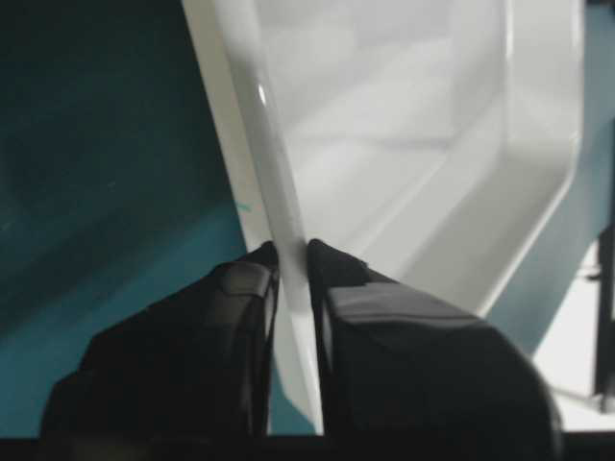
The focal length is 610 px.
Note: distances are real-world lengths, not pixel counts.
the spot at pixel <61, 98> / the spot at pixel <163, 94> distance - 32 millimetres
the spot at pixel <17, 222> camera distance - 136 millimetres
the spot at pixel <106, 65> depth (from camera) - 148 millimetres
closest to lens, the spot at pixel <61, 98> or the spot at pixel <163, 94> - the spot at pixel <61, 98>
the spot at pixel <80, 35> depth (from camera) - 141 millimetres
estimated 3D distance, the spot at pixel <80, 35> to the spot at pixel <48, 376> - 82 millimetres
